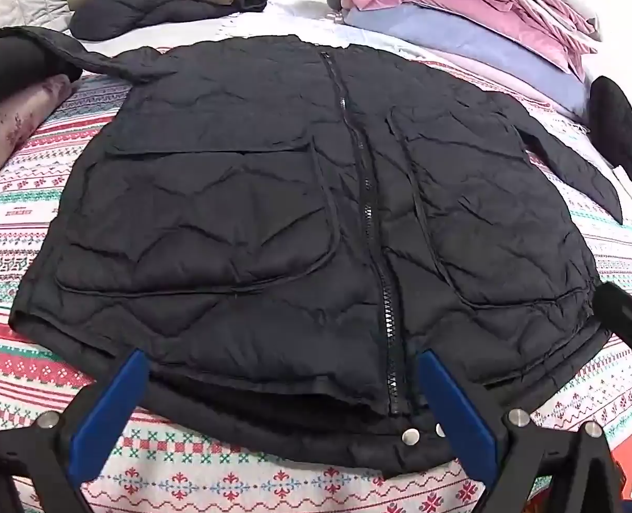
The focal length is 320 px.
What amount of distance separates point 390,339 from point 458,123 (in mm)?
352

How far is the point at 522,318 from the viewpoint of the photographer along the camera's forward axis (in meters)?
0.228

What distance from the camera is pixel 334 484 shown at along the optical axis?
0.157 m

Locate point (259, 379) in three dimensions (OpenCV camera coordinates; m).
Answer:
(-0.031, 0.069, 0.168)

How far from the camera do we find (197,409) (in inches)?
6.49

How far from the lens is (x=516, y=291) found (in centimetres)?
24.6

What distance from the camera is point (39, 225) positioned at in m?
0.237

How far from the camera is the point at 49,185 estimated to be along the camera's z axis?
10.67 inches

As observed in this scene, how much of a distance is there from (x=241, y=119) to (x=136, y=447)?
33.1cm

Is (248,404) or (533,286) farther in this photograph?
(533,286)

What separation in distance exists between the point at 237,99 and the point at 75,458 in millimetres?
399

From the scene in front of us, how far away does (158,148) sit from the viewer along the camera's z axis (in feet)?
0.920

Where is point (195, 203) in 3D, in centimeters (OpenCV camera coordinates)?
(-9.4, -4.2, 23.7)

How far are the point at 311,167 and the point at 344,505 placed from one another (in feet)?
0.874

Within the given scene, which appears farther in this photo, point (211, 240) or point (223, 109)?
point (223, 109)

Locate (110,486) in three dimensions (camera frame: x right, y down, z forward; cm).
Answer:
(-12.2, 14.2, 12.8)

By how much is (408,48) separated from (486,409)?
32.23 inches

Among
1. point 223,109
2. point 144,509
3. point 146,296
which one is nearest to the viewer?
point 144,509

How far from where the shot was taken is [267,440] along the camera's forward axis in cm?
16.3

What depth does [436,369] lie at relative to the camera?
0.097m

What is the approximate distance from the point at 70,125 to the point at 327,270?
45.2cm

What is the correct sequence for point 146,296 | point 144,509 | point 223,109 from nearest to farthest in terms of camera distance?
point 144,509 < point 146,296 < point 223,109
